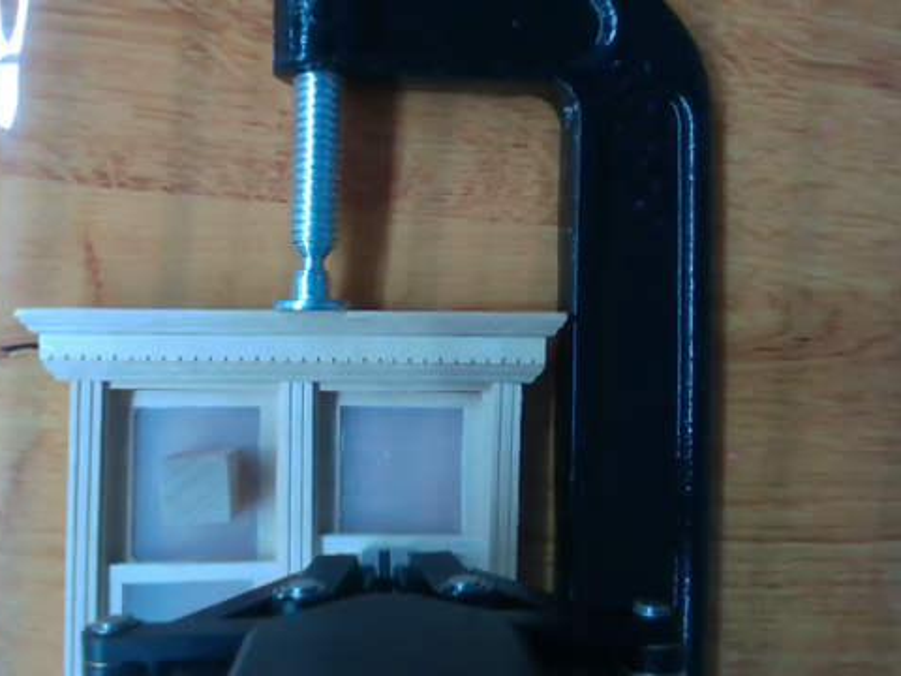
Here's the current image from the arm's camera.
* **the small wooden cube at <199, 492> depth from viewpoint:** 25.1 cm
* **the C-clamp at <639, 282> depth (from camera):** 26.4 cm
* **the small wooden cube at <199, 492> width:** 2.0 cm
